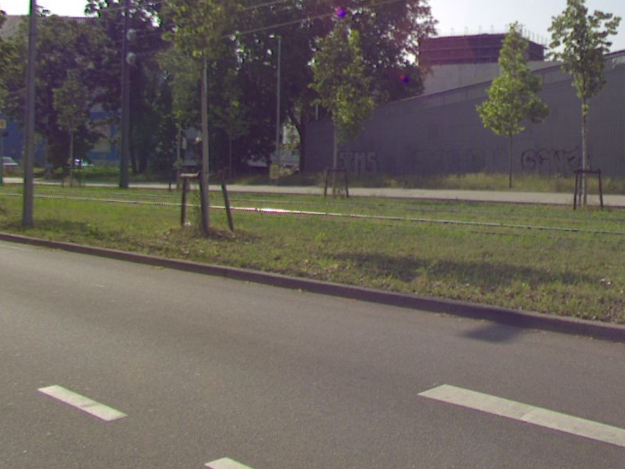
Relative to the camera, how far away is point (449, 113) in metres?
51.1

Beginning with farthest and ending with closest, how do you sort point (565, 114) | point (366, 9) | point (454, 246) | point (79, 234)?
point (366, 9), point (565, 114), point (79, 234), point (454, 246)

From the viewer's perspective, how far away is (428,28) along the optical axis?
238ft

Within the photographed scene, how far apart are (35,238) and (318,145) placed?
48.6 metres

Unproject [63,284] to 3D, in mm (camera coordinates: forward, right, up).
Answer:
(10492, -2800, -521)

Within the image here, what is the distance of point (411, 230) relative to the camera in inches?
564

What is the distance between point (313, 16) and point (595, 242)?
59.4 metres

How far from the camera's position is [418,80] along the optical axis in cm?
7612

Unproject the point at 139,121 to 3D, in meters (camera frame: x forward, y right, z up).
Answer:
(73.90, -14.27, 9.37)

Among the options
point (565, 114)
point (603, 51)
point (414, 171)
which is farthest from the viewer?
point (414, 171)

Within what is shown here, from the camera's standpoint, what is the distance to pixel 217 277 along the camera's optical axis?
33.5ft

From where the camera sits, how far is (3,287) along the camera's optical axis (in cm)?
1032

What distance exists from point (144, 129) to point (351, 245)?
198 ft

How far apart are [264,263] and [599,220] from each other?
8.82m

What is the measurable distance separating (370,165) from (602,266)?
48718 mm

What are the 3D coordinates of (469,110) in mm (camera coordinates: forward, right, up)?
(49660, 9465, 7226)

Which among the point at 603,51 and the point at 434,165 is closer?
the point at 603,51

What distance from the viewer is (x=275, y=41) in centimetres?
6088

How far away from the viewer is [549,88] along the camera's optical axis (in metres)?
44.4

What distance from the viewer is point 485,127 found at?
131 feet

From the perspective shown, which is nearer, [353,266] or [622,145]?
[353,266]

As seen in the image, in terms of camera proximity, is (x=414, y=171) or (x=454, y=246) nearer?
(x=454, y=246)

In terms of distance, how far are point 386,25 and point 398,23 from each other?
3.37ft
